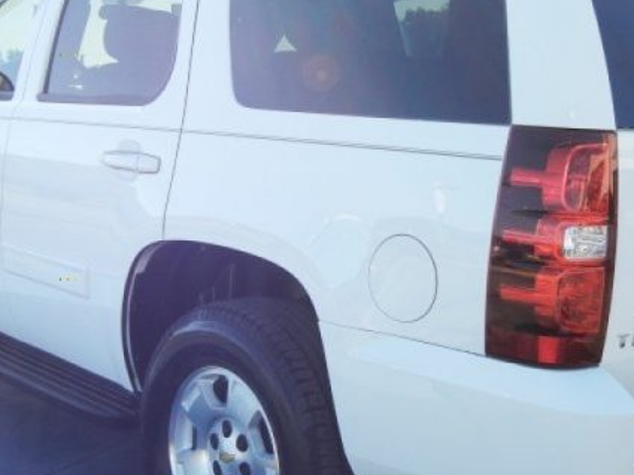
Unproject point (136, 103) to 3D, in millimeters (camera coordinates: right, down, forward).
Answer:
(-593, -440, 3068)

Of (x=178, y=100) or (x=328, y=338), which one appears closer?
(x=328, y=338)

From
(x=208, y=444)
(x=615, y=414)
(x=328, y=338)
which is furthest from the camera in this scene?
(x=208, y=444)

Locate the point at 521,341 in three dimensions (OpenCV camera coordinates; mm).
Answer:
(462, 234, 2087)

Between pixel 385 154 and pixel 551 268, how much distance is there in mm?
509

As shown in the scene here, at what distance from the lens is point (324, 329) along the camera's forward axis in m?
2.41

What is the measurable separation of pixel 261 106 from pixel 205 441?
103cm

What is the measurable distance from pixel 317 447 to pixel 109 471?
156 cm

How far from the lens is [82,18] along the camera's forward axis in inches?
139

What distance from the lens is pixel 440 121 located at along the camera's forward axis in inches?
87.7

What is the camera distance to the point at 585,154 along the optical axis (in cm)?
205

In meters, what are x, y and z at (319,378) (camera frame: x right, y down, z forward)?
(0.01, 0.38, 2.52)

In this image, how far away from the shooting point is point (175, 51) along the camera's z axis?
9.88ft

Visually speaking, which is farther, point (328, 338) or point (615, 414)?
point (328, 338)

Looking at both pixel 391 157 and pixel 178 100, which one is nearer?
pixel 391 157

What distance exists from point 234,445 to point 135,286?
2.06 feet

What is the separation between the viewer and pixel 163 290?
3095 millimetres

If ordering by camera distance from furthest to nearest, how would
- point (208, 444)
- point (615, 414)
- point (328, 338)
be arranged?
point (208, 444), point (328, 338), point (615, 414)

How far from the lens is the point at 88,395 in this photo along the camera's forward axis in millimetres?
3260

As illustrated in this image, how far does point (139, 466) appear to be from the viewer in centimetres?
378

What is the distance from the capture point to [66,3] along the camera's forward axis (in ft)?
11.7

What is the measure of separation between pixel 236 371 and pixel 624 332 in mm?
1073

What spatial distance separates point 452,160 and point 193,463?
4.39 feet
